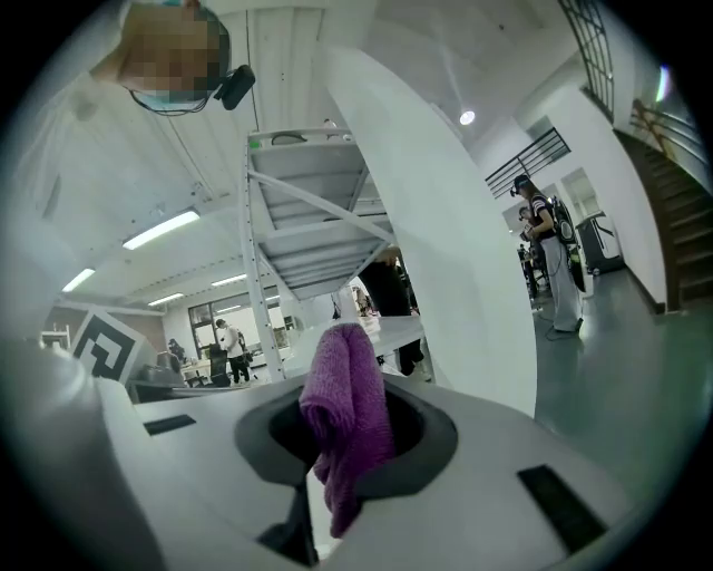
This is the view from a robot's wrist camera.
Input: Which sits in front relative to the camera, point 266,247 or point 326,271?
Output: Point 266,247.
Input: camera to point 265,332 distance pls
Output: 39.7 centimetres.
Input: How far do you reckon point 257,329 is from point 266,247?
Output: 29.5 centimetres.
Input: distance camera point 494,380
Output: 27.9 centimetres.
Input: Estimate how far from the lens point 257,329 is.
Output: 39.5 centimetres.
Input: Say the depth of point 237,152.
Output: 122.9 centimetres.
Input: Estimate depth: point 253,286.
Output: 40.5 centimetres.
